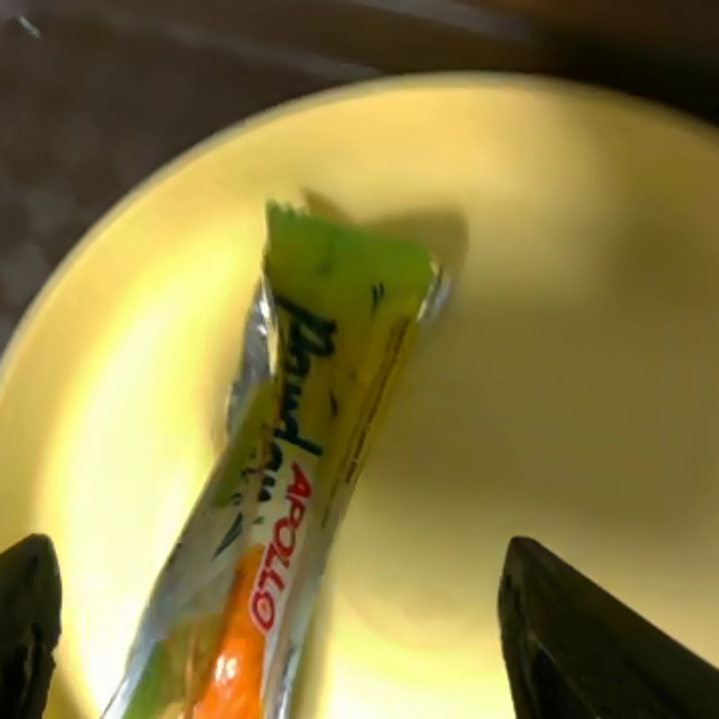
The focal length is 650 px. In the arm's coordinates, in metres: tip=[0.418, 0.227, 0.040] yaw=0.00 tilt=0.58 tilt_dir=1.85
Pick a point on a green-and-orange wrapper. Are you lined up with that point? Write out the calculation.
Green-and-orange wrapper: pixel (308, 440)
Spot straight below the gripper: (292, 566)
Gap right in the picture ≈ 0.003 m
Gap up in the picture ≈ 0.023 m
Picture right, in the arm's axes = (cos(yaw), sin(yaw)) = (cos(0.00), sin(0.00)) = (1.000, 0.000)
Picture up, in the arm's axes = (-sin(yaw), cos(yaw)) = (0.000, 1.000)
Move = gap right × picture right + gap up × picture up = 0.003 × (1.000, 0.000) + 0.023 × (0.000, 1.000) = (0.003, 0.023) m
New position = tip + move = (0.418, 0.227) + (0.003, 0.023) = (0.421, 0.250) m
Length of the move = √(0.003² + 0.023²) = 0.023 m
Lined up (within 0.02 m)? 0.023 ≥ 0.02, so no
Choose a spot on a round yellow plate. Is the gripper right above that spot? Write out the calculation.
Round yellow plate: pixel (638, 360)
Spot straight below the gripper: (292, 566)
Gap right in the picture ≈ 0.067 m
Gap up in the picture ≈ 0.039 m
Picture right, in the arm's axes = (cos(yaw), sin(yaw)) = (cos(0.00), sin(0.00)) = (1.000, 0.000)
Picture up, in the arm's axes = (-sin(yaw), cos(yaw)) = (0.000, 1.000)
Move = gap right × picture right + gap up × picture up = 0.067 × (1.000, 0.000) + 0.039 × (0.000, 1.000) = (0.067, 0.039) m
New position = tip + move = (0.418, 0.227) + (0.067, 0.039) = (0.485, 0.266) m
Length of the move = √(0.067² + 0.039²) = 0.078 m
Lined up (within 0.02 m)? 0.078 ≥ 0.02, so no
